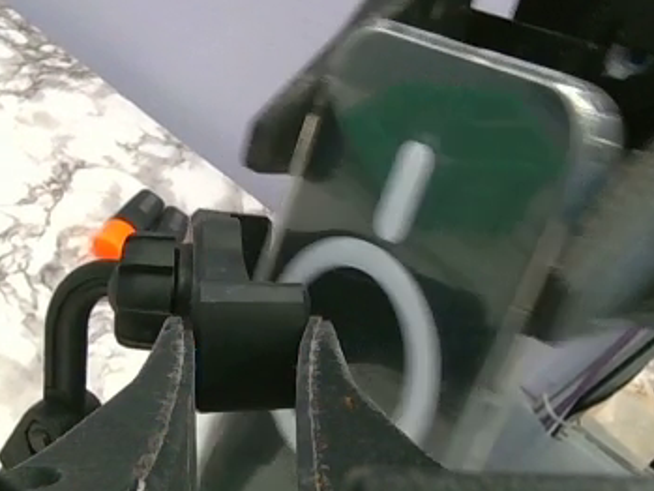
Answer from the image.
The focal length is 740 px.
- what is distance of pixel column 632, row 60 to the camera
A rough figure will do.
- Pixel column 632, row 60 sits about 20 centimeters away.
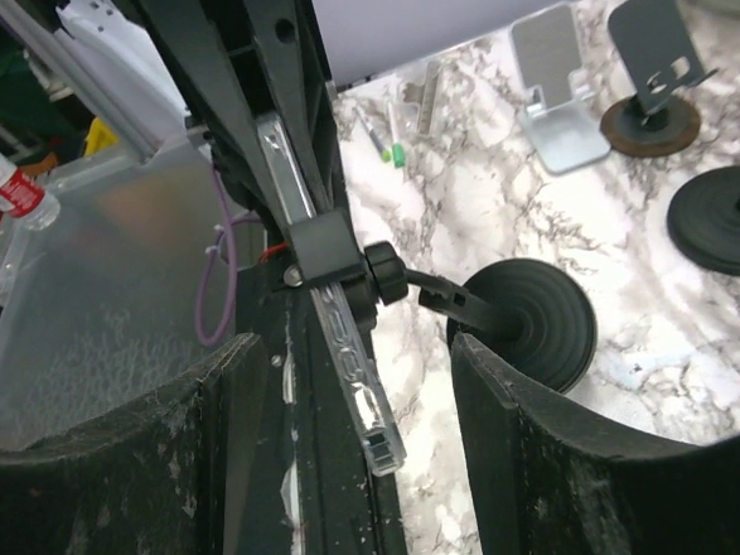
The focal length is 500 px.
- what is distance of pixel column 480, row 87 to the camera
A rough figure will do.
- Pixel column 480, row 87 sits about 63 centimeters away.
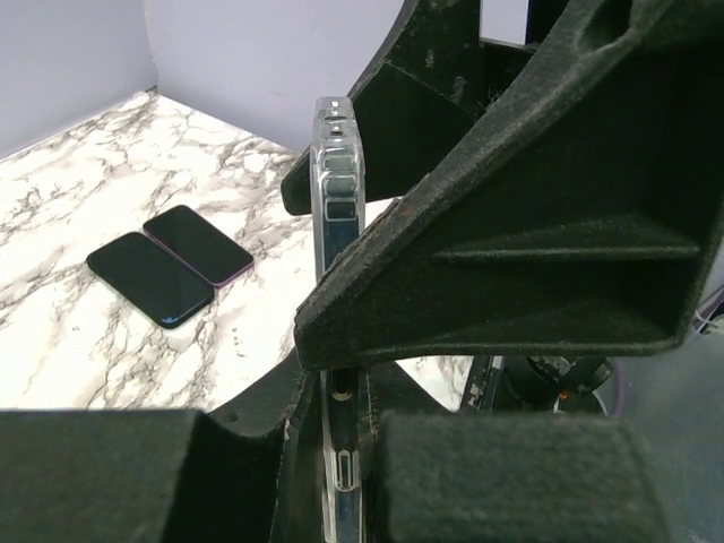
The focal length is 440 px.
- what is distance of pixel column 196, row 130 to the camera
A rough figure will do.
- Pixel column 196, row 130 sits about 77 centimeters away.
